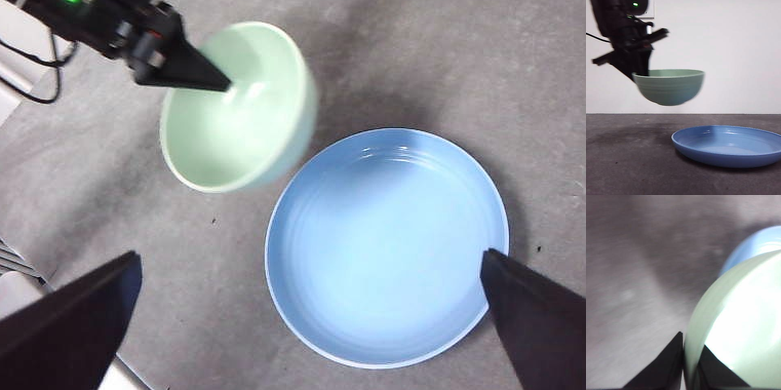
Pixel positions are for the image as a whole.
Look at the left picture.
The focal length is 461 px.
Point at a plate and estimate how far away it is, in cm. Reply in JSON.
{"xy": [385, 246], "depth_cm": 38.4}
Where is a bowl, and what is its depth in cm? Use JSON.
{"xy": [236, 114], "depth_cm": 42.5}
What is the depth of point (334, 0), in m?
0.564
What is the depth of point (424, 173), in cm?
40.5
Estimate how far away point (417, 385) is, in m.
0.331
